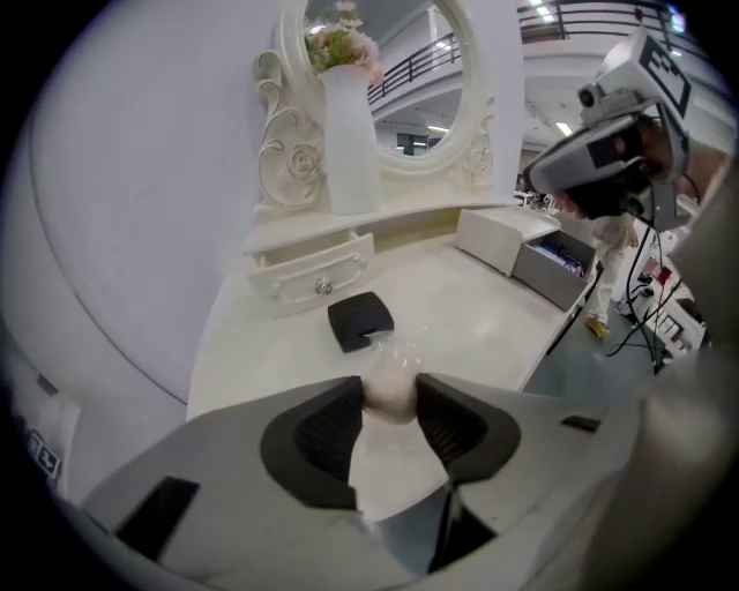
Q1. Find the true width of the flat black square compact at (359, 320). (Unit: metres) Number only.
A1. 0.064

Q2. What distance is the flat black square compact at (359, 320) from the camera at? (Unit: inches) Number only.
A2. 7.4

